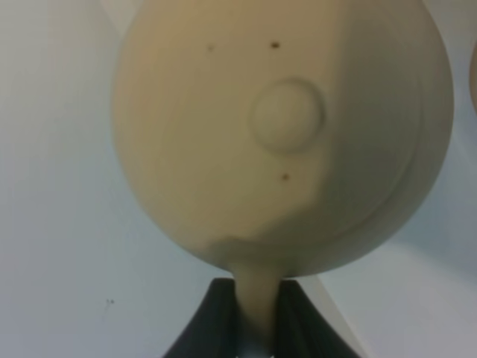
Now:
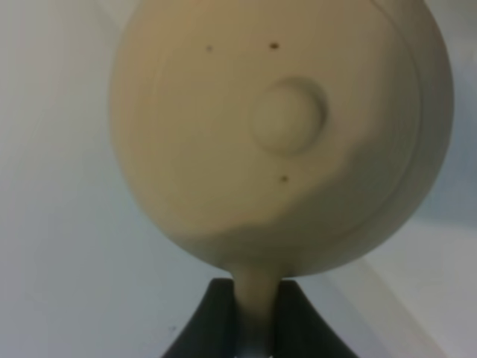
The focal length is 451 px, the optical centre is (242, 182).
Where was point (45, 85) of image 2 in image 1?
[11, 37]
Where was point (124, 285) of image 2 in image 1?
[65, 252]
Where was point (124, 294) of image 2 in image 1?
[62, 262]
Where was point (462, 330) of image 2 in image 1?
[384, 328]
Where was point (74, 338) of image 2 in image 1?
[2, 301]
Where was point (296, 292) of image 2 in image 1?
on the gripper
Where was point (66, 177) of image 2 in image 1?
[19, 134]
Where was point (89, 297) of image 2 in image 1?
[24, 261]
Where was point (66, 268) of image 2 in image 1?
[4, 227]
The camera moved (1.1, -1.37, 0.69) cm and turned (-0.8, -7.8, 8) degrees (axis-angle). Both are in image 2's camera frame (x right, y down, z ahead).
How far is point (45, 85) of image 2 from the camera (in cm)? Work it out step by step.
Same point in image 1: (11, 37)
Lens distortion: small
With the camera's turn undone = (11, 37) rotated by (0.8, 7.8, -8) degrees = (66, 67)
Parallax in x = 66 - 45 = 21 px
Pixels from centre = 66 - 242 = -176 px
Depth = (focal length * move right - pixels from centre * move ahead) / parallax = (451 * 1.1 - (-176) * 0.69) / 21 = (496.1 - (-121.44)) / 21 = 617.54 / 21 = 29.4 cm
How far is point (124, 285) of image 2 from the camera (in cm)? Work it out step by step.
Same point in image 1: (65, 252)
Lens distortion: small
With the camera's turn undone = (65, 252) rotated by (0.8, 7.8, -8) degrees = (143, 262)
Parallax in y = 262 - 285 = -23 px
Pixels from centre = 262 - 182 = 80 px
Depth = (focal length * move down - pixels from centre * move ahead) / parallax = (451 * (-1.37) - 80 * 0.69) / (-23) = (-617.87 - 55.2) / (-23) = -673.07 / (-23) = 29.3 cm
